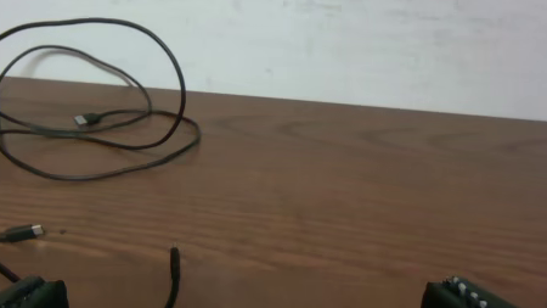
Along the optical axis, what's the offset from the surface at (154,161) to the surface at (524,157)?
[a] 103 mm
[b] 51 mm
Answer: a
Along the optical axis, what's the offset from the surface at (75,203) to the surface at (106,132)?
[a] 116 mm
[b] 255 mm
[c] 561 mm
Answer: a
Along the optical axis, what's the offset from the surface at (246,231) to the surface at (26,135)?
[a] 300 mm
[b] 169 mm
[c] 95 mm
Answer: c
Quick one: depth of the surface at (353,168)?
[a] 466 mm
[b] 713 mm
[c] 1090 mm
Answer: a
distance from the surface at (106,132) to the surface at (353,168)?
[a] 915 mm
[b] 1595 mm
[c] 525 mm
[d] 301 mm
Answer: d
